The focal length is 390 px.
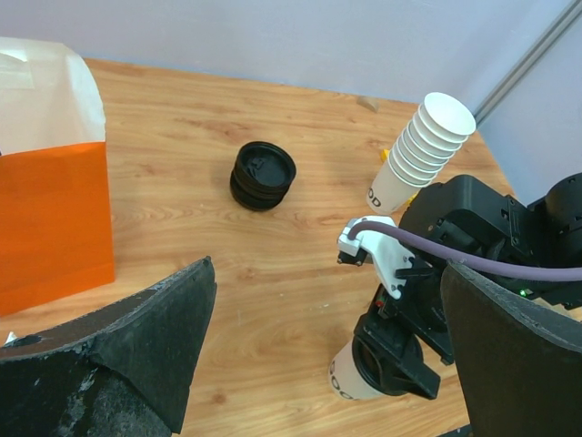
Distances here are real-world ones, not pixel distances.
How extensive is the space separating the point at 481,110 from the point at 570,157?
288mm

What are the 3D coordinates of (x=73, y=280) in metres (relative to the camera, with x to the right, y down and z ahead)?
(-0.242, 0.070, 0.464)

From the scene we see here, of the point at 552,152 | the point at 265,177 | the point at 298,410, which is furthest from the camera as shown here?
the point at 552,152

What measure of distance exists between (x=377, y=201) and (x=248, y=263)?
0.269 meters

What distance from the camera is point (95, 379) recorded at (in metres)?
0.076

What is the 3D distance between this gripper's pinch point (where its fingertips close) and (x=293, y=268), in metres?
0.462

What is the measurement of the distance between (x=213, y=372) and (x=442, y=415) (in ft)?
1.092

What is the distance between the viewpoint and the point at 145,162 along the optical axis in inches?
24.84

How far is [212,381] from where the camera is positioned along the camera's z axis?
487 millimetres

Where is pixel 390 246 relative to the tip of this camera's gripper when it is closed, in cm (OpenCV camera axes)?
(7.7, 0.6, 20.3)

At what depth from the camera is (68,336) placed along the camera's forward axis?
81 mm

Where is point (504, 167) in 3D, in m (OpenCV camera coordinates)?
(0.570, -0.138, 0.996)

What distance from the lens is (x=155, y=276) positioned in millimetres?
537

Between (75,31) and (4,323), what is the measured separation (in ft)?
1.549

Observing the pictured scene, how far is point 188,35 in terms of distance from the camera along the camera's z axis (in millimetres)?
717

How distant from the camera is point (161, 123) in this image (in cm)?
68.5

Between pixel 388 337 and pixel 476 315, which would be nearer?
pixel 476 315

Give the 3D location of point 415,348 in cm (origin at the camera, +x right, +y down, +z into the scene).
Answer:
(11.7, 12.2, 35.8)

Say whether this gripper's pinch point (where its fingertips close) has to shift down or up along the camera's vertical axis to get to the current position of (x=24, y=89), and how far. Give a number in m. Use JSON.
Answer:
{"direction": "up", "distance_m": 0.128}

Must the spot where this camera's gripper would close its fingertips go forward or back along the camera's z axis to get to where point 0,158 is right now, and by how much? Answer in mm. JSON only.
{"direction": "forward", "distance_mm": 126}

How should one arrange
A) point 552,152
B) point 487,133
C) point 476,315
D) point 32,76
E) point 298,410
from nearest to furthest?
1. point 476,315
2. point 32,76
3. point 298,410
4. point 552,152
5. point 487,133

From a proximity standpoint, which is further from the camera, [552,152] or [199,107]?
[552,152]

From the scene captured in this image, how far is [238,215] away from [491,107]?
0.795 metres

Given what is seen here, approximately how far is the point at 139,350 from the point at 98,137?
0.869 feet

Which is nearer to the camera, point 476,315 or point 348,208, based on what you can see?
point 476,315

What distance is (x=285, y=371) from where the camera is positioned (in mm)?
517

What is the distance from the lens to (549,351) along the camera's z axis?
0.072m
